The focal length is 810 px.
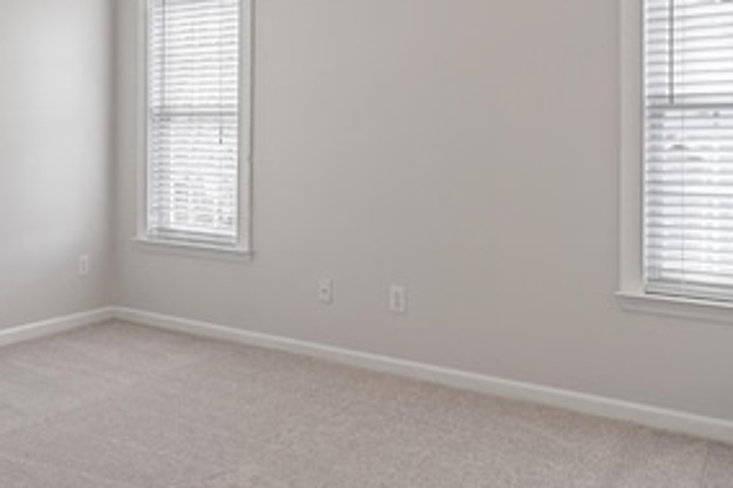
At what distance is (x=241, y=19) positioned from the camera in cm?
465

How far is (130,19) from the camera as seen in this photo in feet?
16.7

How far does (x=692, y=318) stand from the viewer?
12.1ft

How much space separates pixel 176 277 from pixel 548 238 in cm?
237

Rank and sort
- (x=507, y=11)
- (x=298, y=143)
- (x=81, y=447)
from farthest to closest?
(x=298, y=143)
(x=507, y=11)
(x=81, y=447)

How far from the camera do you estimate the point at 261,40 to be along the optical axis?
462cm

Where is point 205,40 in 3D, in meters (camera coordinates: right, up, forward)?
(-1.01, 1.27, 4.84)

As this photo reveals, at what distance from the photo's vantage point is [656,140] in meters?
3.68

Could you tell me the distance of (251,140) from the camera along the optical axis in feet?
15.5

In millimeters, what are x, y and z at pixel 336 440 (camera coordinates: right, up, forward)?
(-143, -794, 3495)

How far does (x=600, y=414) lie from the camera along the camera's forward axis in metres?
3.92

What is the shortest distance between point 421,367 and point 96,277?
230 centimetres

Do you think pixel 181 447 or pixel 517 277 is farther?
pixel 517 277

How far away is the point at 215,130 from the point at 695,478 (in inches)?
120

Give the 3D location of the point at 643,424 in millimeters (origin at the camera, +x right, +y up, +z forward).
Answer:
(1163, -751, 3832)

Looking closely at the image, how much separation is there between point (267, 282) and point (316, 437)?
1442 millimetres

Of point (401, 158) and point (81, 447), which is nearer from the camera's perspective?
point (81, 447)

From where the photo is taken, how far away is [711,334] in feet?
12.0

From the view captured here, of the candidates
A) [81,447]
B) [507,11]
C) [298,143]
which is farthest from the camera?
[298,143]

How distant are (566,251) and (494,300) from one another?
1.41 ft

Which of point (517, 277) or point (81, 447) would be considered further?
point (517, 277)

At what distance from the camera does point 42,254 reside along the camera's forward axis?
15.9 feet

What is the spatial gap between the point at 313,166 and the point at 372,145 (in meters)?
0.40
